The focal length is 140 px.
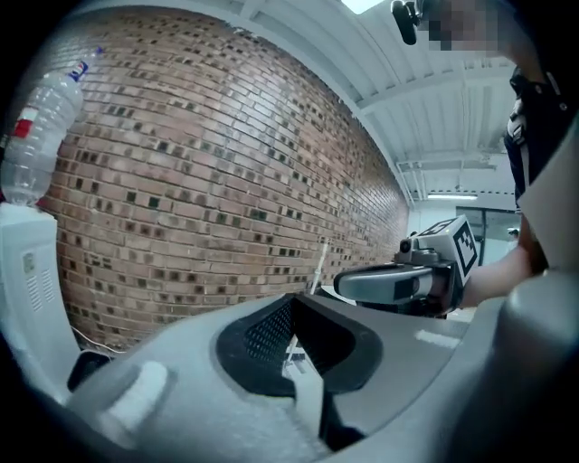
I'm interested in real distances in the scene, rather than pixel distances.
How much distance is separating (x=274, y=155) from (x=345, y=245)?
974 mm

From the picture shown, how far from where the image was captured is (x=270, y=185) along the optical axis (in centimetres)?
72.1

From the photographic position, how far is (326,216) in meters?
1.020

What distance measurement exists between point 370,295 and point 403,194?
3.829 m

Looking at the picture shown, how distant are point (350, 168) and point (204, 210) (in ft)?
4.086

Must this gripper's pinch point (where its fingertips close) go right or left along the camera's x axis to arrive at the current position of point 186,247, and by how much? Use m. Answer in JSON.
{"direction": "left", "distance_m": 0.467}

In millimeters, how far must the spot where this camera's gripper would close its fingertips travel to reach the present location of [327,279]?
1132

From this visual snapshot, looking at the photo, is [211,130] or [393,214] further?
[393,214]

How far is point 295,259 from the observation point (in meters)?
0.883

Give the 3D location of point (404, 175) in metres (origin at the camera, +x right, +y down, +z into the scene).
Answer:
(2.602, -1.247, 2.491)

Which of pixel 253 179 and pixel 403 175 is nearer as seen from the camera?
pixel 253 179

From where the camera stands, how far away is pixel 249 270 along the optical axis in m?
0.700

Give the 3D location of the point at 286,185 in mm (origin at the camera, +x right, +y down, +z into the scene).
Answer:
(-32, -261, 783)

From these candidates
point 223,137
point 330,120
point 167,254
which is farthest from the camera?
point 330,120

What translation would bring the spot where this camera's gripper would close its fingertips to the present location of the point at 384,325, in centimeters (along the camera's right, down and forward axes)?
(3.7, -0.7, -5.9)

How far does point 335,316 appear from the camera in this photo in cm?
6.9

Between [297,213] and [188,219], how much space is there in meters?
0.593

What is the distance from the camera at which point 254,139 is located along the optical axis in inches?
24.94

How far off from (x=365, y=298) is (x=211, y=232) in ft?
2.078

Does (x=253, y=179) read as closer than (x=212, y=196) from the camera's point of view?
No

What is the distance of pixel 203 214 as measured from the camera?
0.540 metres

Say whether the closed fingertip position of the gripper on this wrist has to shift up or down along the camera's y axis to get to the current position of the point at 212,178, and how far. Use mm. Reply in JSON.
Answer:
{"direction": "up", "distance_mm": 285}

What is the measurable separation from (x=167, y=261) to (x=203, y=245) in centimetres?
17.5

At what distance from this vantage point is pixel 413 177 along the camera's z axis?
2.423 m

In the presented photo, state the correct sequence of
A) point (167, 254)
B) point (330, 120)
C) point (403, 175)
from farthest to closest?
point (403, 175) > point (330, 120) > point (167, 254)

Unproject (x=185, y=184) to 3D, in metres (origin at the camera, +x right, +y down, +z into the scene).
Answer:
(-0.455, -0.196, 0.478)

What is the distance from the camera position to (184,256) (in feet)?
1.652
